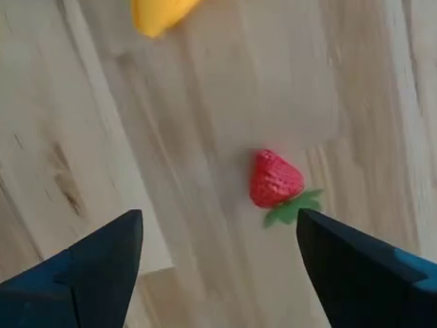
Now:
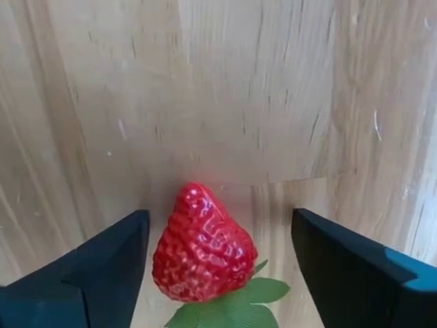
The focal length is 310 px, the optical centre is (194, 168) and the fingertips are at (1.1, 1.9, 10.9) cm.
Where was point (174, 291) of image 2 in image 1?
[261, 204]
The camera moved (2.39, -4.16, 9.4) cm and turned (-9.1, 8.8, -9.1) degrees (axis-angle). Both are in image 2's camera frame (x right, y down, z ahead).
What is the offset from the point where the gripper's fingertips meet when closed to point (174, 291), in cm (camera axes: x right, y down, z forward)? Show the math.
In image 1: (261, 204)
Lens distortion: small
Without the rotation = (261, 204) rotated by (9.1, -8.8, 9.1) degrees = (210, 161)
Shift in y = 161 - 291 = -130 px
Pixels from centre = 161 - 168 = -7 px
Depth = (focal length · move down - pixels from centre · move ahead) / shift = (310 · (-4.16) - (-7) · 9.4) / (-130) = (-1289.6 - (-65.8)) / (-130) = -1223.8 / (-130) = 9.4 cm
Right of the camera = (x - centre x) · depth / focal length = (174 - 194) · 9.4 / 310 = -0.6 cm
Down from the camera = (y - centre y) · depth / focal length = (291 - 168) · 9.4 / 310 = 3.7 cm
Offset = (right, down, depth) - fingertips = (-0.6, 3.7, 9.4) - (1.1, 1.9, 10.9) = (-1.7, 1.8, -1.5) cm
Is that point where the fingertips would close? maybe
